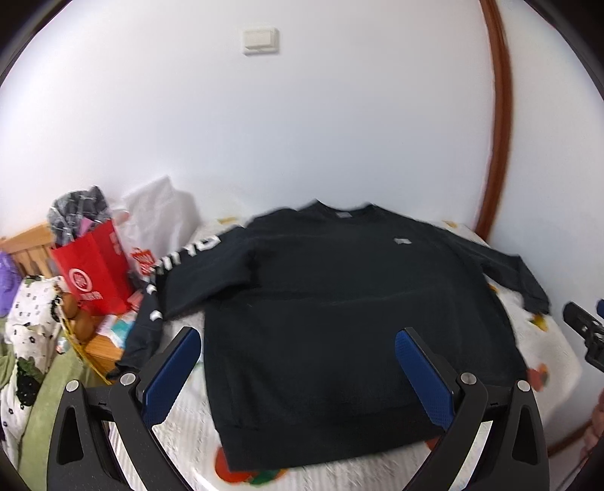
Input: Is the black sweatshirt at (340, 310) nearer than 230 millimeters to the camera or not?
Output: no
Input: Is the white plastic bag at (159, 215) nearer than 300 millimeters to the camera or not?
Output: no
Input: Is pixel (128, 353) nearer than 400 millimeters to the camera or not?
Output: yes
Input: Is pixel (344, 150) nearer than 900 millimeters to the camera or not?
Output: yes
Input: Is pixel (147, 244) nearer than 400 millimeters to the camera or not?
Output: no
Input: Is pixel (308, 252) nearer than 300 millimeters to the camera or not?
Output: no
